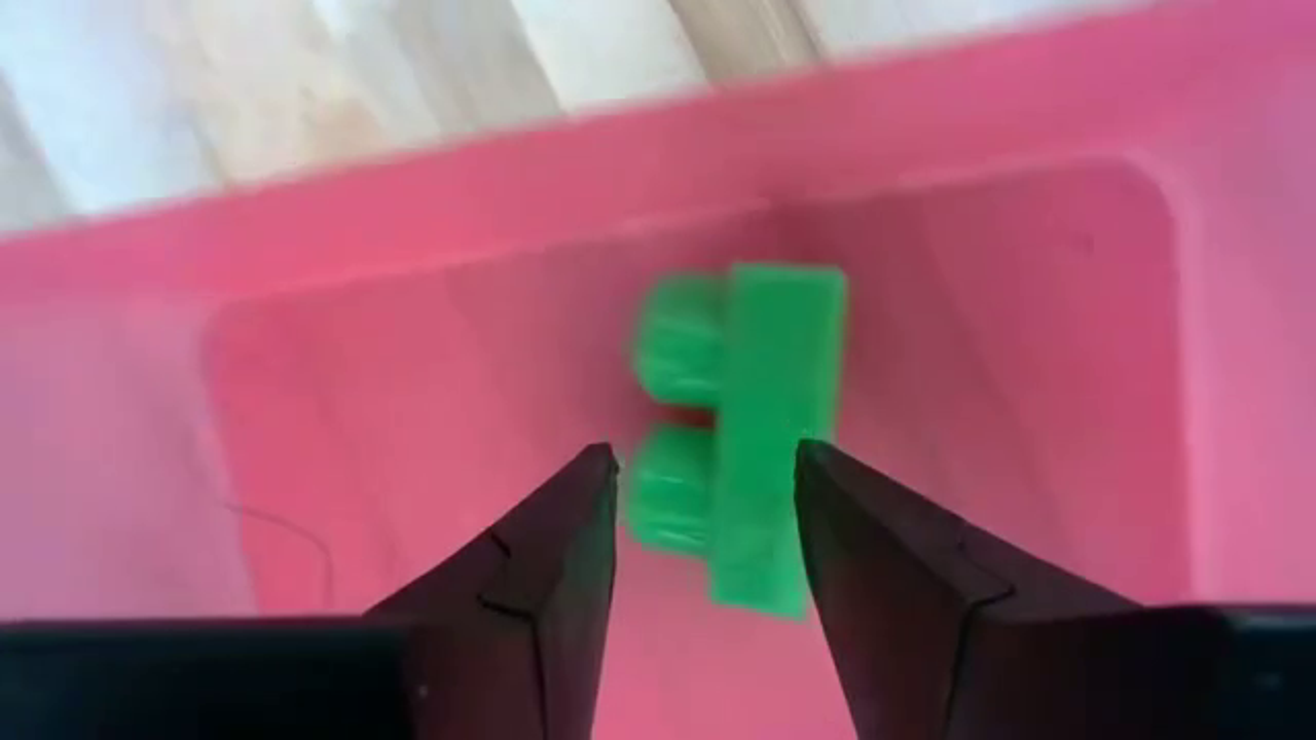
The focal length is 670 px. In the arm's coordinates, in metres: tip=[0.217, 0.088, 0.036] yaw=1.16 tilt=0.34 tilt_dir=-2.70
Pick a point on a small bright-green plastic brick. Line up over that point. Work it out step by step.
Small bright-green plastic brick: pixel (743, 331)
Spot straight below the gripper: (738, 439)
Error right in the picture ≈ 0.000 m
Error up in the picture ≈ 0.022 m
Picture right, in the arm's axes = (cos(yaw), sin(yaw)) = (cos(1.16), sin(1.16)) = (0.399, 0.917)
Picture up, in the arm's axes = (-sin(yaw), cos(yaw)) = (-0.917, 0.399)
Move = error right × picture right + error up × picture up = 0.000 × (0.399, 0.917) + 0.022 × (-0.917, 0.399) = (-0.020, 0.009) m
New position = tip + move = (0.217, 0.088) + (-0.020, 0.009) = (0.197, 0.097) m
Length of the move = √((-0.020)² + 0.009²) = 0.022 m
Lined up to begin with (within 0.02 m)? 0.022 ≥ 0.02, so no
